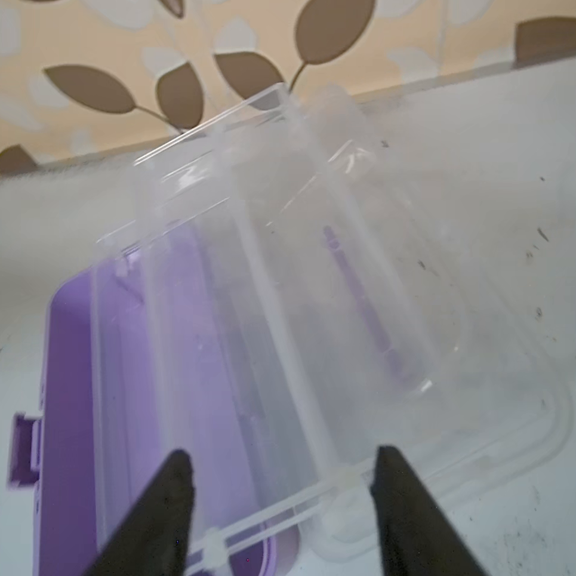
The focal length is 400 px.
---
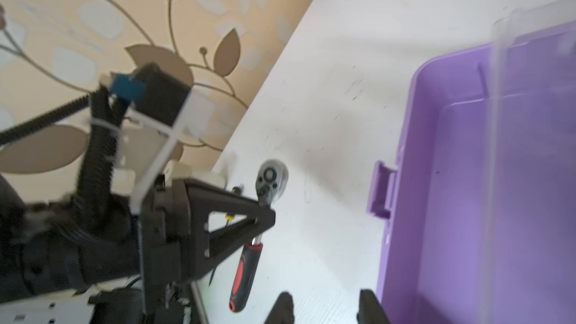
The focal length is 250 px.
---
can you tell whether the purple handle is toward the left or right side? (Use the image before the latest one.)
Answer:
left
